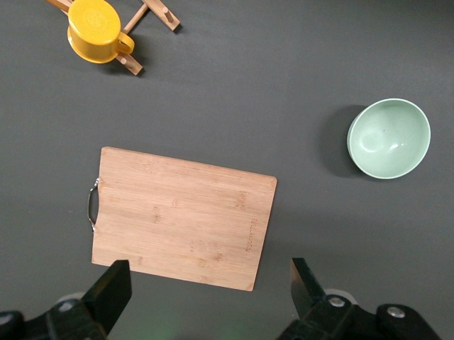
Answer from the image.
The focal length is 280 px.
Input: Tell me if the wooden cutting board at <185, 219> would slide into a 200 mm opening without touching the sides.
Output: no
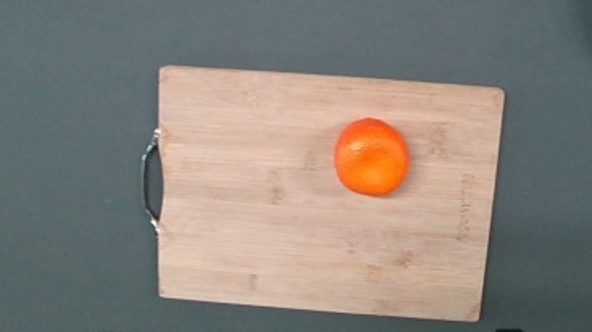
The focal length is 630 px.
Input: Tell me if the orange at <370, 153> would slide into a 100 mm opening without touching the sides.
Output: yes
